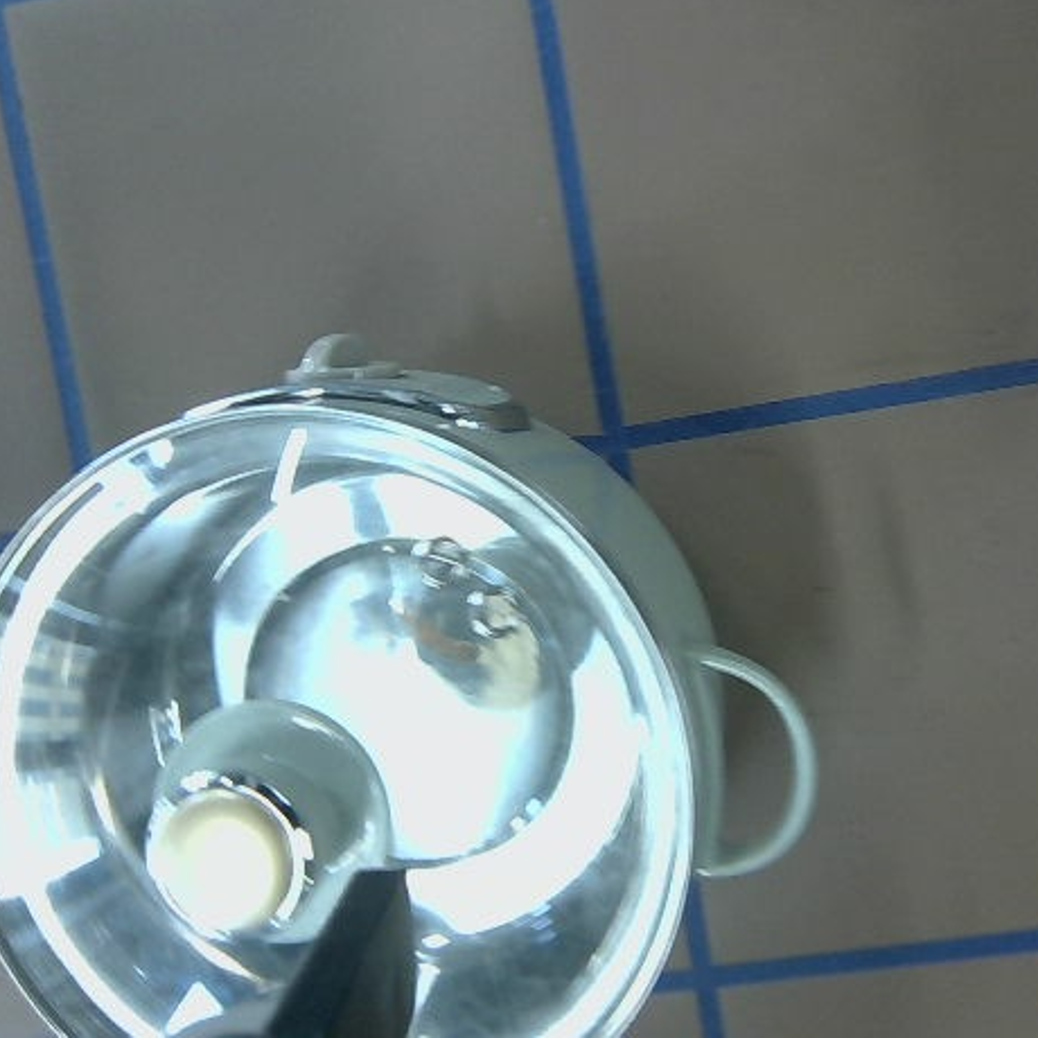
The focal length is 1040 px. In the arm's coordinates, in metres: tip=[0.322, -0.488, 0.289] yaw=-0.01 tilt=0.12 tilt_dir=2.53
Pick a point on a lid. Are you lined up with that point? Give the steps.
Lid: at (301, 648)
Spot straight below the gripper: (739, 666)
Gap right in the picture ~ -0.176 m
Gap up in the picture ~ -0.006 m
Picture right, in the arm's axes = (cos(yaw), sin(yaw)) = (cos(-0.01), sin(-0.01)) = (1.000, -0.010)
Picture up, in the arm's axes = (-sin(yaw), cos(yaw)) = (0.010, 1.000)
Move = gap right * picture right + gap up * picture up = -0.176 * (1.000, -0.010) + (-0.006) * (0.010, 1.000) = (-0.176, -0.004) m
Target = tip + move = (0.322, -0.488) + (-0.176, -0.004) = (0.146, -0.492) m
Distance to move = sqrt((-0.176)**2 + (-0.004)**2) = 0.176 m
Lined up (within 0.02 m)? 0.176 >= 0.02, so no
